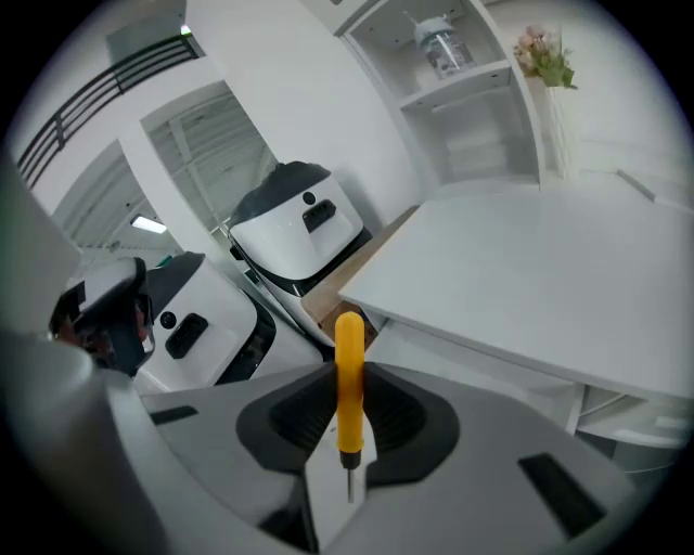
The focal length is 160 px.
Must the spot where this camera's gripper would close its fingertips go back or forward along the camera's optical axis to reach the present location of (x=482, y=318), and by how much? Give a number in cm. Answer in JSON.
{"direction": "forward", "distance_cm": 2.2}

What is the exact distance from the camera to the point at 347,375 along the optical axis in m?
0.103

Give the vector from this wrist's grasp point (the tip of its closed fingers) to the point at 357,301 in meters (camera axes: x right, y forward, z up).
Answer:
(0.018, 0.140, 0.023)

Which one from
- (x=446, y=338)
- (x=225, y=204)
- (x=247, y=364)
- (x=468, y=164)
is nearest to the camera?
(x=446, y=338)

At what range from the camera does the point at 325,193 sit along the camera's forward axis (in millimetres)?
636

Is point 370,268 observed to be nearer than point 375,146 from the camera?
Yes

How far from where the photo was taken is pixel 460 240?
221mm

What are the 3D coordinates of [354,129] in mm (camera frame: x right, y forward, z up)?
(17, 568, 671)

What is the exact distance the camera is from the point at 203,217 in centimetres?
338.8

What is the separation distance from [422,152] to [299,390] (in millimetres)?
508

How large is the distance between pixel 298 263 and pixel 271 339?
33.4cm

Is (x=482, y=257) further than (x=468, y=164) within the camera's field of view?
No

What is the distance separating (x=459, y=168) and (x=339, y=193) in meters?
0.497

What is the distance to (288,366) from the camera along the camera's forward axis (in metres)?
0.652

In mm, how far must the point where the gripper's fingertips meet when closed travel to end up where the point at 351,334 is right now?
20

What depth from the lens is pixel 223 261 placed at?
39.54 inches

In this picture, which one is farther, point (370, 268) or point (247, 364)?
point (247, 364)

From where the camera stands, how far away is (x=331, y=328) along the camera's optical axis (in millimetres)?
411

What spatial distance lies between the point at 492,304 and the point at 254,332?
0.697m

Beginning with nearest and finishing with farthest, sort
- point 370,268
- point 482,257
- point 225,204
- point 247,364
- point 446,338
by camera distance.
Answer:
point 446,338 < point 482,257 < point 370,268 < point 247,364 < point 225,204

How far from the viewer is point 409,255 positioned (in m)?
0.260

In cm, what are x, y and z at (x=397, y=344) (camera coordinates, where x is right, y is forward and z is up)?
(9.4, 30.8, -12.4)

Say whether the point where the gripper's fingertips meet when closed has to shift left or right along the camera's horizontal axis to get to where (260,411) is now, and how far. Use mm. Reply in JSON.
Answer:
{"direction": "left", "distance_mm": 27}

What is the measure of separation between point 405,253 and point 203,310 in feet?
2.052

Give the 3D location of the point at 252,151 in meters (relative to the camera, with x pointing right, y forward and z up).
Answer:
(-2.053, 2.593, 2.744)

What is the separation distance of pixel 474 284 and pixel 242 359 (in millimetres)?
707

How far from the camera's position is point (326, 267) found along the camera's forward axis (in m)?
0.669
